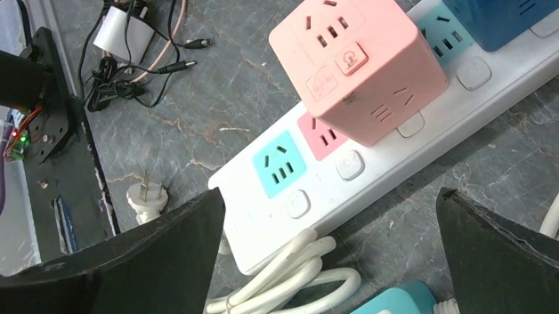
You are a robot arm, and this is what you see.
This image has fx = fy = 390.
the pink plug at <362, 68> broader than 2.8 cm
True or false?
true
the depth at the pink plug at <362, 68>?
16.3 cm
